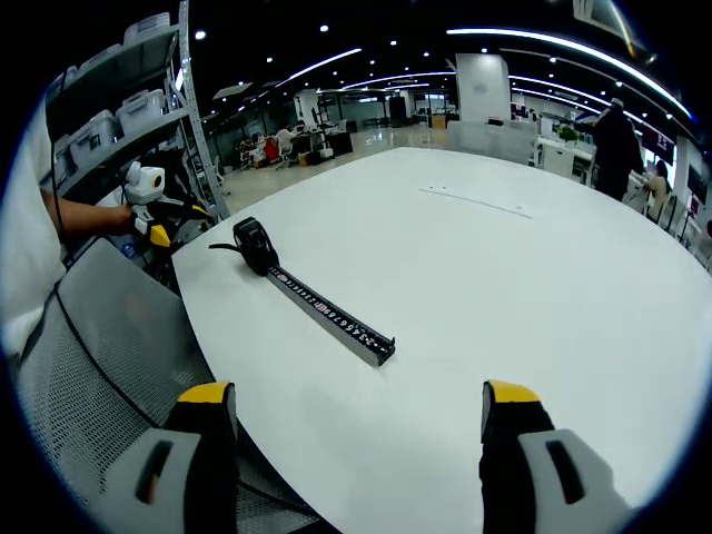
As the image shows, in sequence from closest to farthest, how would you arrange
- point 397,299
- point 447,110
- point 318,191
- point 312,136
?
point 397,299, point 318,191, point 312,136, point 447,110

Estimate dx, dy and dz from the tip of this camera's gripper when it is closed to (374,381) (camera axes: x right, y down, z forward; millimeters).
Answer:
(9, 37, 81)

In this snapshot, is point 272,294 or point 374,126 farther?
point 374,126

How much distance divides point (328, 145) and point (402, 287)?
527.9 cm

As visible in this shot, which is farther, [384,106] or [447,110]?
[384,106]

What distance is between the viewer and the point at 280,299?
0.314m

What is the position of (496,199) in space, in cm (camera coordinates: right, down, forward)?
(33.2, -18.6, 48.4)

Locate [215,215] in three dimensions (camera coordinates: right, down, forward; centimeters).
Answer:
(-71.3, -29.9, 97.5)

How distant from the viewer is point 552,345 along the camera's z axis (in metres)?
0.190

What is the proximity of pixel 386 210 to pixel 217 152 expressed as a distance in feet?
21.721

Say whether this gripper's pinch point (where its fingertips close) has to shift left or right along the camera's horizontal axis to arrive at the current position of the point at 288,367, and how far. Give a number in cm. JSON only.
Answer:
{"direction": "left", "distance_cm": 8.0}

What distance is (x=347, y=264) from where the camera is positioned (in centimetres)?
35.5

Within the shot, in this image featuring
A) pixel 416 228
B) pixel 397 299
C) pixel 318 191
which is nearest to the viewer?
pixel 397 299

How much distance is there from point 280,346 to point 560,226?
1.874ft

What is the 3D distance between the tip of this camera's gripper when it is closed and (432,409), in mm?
94

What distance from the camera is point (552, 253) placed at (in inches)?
12.07

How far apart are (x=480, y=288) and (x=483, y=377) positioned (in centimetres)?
12.6

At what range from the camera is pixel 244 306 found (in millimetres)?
313

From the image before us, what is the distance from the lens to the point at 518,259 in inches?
12.10

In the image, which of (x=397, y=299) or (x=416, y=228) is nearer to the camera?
(x=397, y=299)

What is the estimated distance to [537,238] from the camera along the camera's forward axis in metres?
0.343

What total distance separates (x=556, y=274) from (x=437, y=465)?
314mm

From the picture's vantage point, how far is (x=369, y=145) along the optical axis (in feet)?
15.507

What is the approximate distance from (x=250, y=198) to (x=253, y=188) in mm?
652

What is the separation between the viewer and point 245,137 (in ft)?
16.641

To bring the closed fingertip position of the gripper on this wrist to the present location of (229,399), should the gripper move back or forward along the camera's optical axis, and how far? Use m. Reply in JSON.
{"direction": "back", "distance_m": 0.044}

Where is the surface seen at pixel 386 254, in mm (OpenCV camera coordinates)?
(41, -34, 361)
